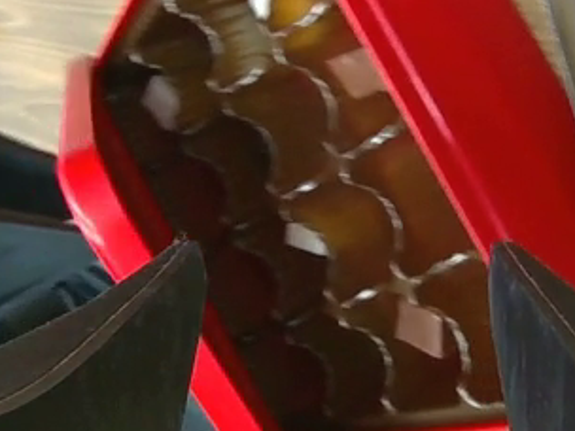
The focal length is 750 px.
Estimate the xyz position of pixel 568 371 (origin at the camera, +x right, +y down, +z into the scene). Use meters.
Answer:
(0.035, 0.019, 0.090)

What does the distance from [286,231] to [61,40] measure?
0.275 m

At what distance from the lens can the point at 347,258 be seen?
10.23 inches

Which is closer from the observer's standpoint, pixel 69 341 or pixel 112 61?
pixel 69 341

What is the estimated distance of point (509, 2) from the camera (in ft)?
0.690

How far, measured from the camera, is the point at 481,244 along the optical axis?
184mm

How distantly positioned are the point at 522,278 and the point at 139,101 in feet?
0.775

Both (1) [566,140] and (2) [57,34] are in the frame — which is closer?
(1) [566,140]

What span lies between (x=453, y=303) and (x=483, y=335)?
14 mm

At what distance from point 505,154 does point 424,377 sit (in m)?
0.089

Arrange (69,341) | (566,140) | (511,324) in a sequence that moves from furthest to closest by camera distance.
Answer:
1. (566,140)
2. (511,324)
3. (69,341)

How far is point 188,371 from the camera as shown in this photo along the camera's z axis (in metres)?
0.142

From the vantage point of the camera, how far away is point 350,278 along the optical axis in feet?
0.859

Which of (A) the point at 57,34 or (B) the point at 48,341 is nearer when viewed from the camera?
(B) the point at 48,341

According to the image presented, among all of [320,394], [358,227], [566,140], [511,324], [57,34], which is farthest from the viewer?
[57,34]

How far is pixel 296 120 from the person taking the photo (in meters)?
0.258

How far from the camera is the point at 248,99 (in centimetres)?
27.6

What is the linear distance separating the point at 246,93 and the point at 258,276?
2.73 inches

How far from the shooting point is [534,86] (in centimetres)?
20.4

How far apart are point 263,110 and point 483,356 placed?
0.115 m

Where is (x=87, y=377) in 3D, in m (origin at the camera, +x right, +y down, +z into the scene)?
(-0.024, 0.020, 0.095)

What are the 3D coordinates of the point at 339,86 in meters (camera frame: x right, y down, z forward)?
(0.017, -0.043, 0.242)

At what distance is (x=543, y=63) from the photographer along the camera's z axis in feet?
0.687
